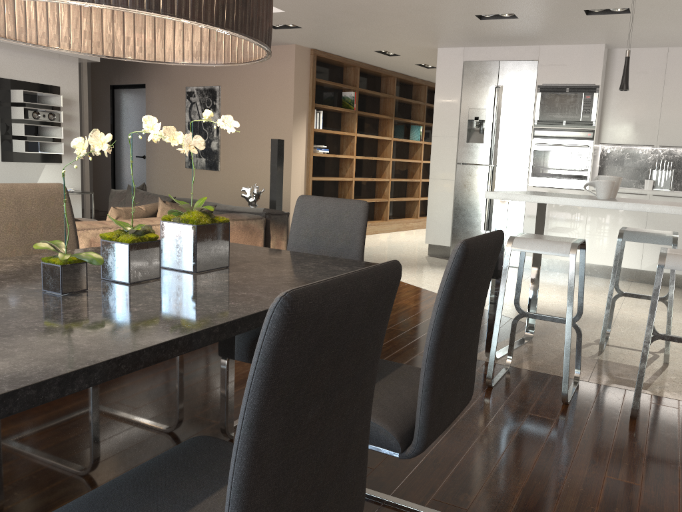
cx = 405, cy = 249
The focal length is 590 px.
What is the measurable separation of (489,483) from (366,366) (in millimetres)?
1328

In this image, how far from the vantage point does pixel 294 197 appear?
7.61 metres

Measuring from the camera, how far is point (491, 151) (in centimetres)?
689

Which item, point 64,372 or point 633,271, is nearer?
point 64,372

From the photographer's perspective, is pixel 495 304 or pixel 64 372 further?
pixel 495 304

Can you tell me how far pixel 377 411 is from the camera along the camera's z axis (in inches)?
60.9

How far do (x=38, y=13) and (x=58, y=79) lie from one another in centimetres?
669

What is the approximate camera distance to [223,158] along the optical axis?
8.21 meters

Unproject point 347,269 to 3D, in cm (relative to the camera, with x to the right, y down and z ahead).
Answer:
(-20, 7, 203)

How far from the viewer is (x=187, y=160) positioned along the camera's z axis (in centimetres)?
861

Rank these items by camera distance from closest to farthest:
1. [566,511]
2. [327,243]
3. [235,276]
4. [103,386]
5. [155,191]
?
[103,386], [235,276], [566,511], [327,243], [155,191]

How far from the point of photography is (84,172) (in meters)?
7.72

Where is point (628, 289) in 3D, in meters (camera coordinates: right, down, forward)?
(2.27, 0.40, 5.97)

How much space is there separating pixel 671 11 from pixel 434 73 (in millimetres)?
4542

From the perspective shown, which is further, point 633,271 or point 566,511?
point 633,271

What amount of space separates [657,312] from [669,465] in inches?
114

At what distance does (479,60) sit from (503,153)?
110 cm

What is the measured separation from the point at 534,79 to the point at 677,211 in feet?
13.0

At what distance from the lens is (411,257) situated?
7.10 meters

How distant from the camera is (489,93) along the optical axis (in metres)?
6.76

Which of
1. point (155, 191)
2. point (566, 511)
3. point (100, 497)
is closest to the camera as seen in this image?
point (100, 497)

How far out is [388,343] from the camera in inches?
146

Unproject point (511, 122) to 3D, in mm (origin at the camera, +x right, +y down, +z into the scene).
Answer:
(1210, -1459, 6694)
